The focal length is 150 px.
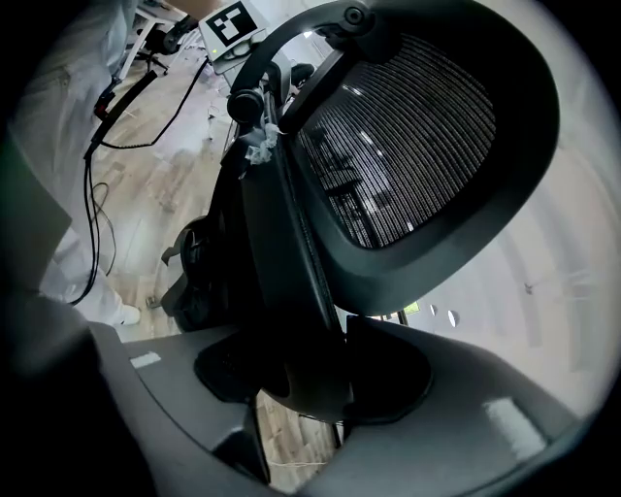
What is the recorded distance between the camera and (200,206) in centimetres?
99.5

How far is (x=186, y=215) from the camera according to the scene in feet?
2.843

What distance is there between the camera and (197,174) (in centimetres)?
104.7

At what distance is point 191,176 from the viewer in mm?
988

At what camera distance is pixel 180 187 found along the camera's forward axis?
87.3 cm

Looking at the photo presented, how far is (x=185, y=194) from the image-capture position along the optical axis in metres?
0.899

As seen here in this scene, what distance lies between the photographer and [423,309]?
15.273 feet
